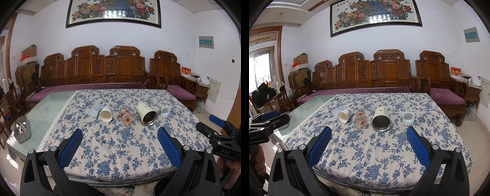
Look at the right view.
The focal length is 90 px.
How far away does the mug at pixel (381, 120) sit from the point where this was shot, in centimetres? 45.6 centimetres from the camera.
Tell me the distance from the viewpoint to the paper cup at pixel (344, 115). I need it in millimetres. 520 millimetres, roughly.
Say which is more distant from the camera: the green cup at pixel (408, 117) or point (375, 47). It would be point (375, 47).
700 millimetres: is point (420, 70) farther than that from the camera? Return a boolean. true
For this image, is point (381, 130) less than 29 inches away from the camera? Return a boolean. true
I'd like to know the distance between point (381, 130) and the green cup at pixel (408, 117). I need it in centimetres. About 15.9 centimetres apart.
